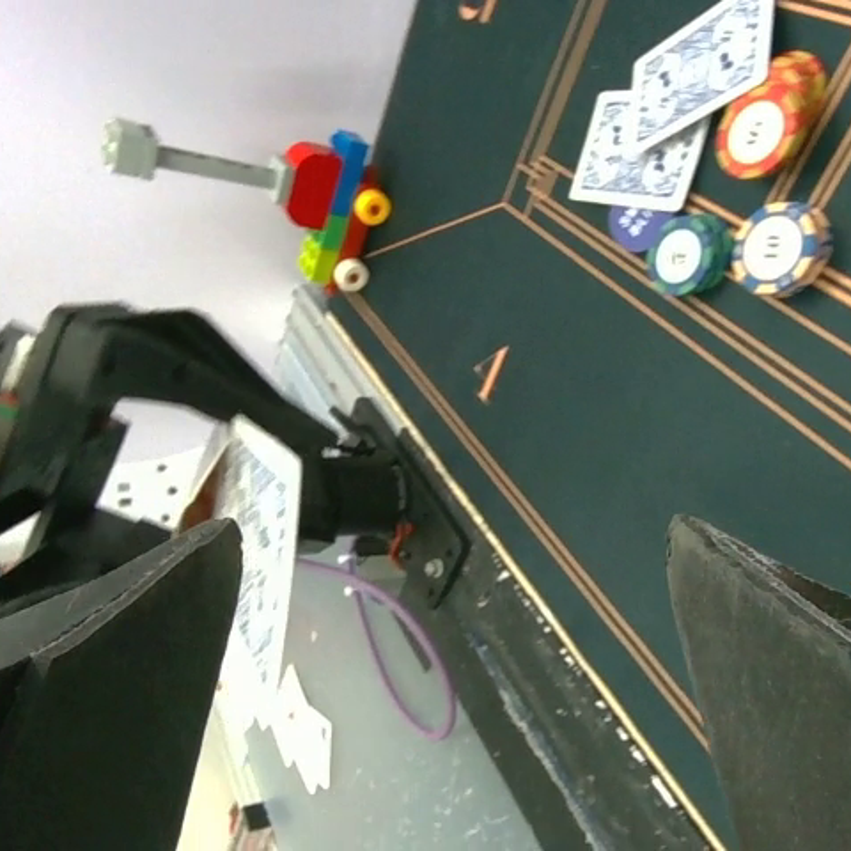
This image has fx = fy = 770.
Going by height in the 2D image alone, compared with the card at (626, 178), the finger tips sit lower.
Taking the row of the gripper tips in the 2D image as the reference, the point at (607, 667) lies below it.
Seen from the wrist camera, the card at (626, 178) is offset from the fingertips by 10 cm to the right.
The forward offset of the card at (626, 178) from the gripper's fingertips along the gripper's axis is 32 cm.
